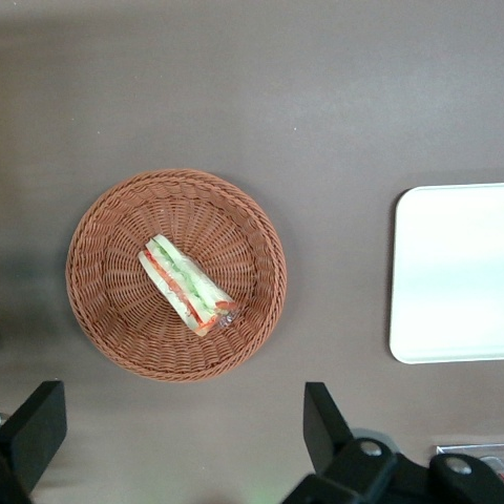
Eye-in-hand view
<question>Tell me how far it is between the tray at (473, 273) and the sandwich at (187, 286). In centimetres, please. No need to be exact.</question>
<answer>Approx. 42 cm.</answer>
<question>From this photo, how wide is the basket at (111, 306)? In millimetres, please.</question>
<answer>Approx. 292 mm.</answer>
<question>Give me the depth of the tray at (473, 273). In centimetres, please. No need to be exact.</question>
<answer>Approx. 59 cm.</answer>
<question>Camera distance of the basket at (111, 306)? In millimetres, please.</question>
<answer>Approx. 591 mm.</answer>
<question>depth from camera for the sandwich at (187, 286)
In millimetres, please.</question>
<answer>Approx. 500 mm.</answer>
